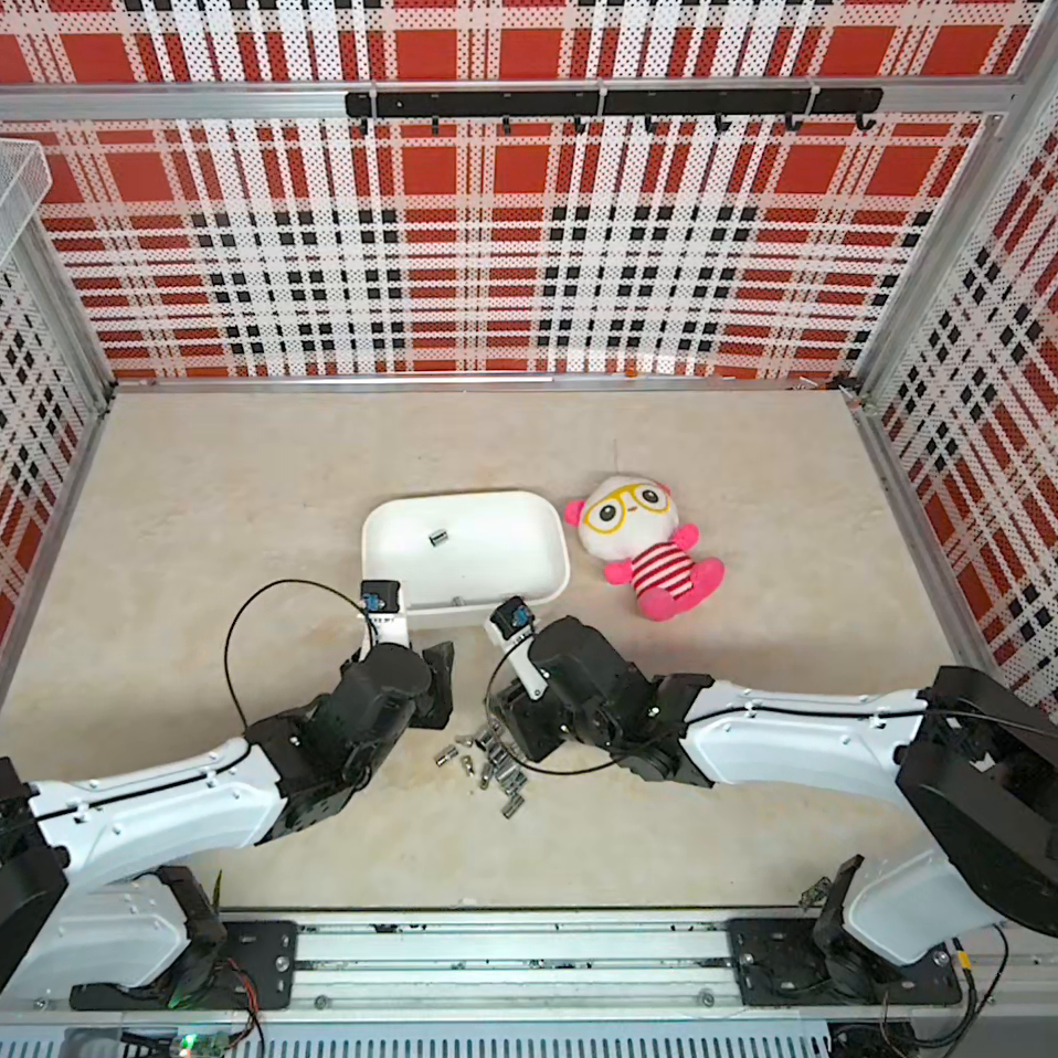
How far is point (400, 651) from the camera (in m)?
0.673
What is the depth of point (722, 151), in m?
1.001
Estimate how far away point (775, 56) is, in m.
0.903
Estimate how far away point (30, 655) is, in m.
0.964
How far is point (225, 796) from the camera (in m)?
0.554
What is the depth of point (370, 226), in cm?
108.0
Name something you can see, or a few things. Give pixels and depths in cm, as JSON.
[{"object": "aluminium base rail", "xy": [377, 1005], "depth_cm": 74.2}, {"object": "pink white plush doll", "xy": [627, 521], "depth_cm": 98.6}, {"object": "green circuit board", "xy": [191, 1049], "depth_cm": 70.1}]
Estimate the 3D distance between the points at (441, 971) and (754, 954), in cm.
29.1
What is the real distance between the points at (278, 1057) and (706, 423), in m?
0.927
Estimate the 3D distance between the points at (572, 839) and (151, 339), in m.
0.913
